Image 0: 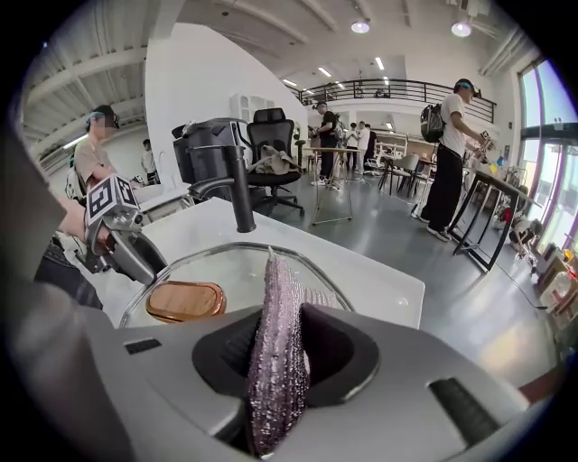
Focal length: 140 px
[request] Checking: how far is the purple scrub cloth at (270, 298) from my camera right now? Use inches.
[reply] 3.3 inches.
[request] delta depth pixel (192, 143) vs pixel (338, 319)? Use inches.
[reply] About 40.4 inches further away.
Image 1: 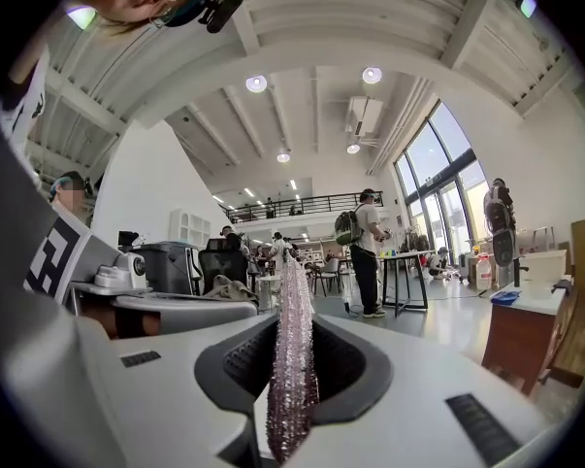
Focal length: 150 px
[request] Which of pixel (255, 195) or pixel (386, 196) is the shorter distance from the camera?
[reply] Pixel (386, 196), it seems.
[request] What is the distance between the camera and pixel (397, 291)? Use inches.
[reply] About 57.1 inches.
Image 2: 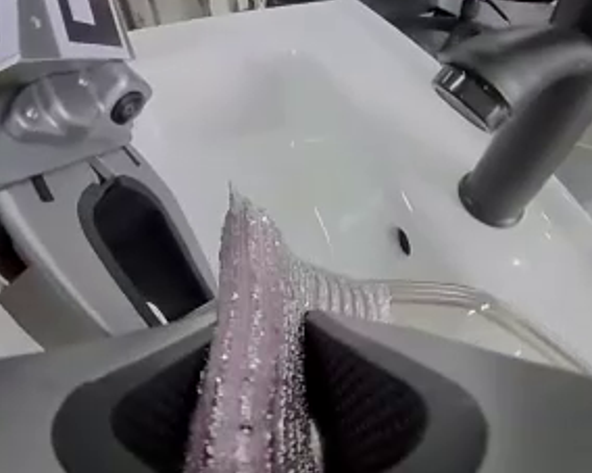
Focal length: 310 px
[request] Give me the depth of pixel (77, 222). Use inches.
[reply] Looks like 3.5 inches.
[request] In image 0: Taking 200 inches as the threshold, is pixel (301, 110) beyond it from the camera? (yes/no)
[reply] no
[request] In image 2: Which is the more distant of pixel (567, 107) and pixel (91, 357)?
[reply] Pixel (567, 107), it's more distant.
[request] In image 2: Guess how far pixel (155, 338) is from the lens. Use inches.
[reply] Close to 3.2 inches.
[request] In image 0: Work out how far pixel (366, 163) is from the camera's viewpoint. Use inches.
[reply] Close to 144.5 inches.
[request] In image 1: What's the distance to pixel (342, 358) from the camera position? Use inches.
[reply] Pixel (342, 358) sits about 2.4 inches away.
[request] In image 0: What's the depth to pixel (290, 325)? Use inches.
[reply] Roughly 2.9 inches.
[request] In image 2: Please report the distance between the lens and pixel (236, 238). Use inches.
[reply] It's 4.2 inches away.
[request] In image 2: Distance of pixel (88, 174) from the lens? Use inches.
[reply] Depth: 3.9 inches.
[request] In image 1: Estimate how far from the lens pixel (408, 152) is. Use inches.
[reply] Maybe 158.2 inches.
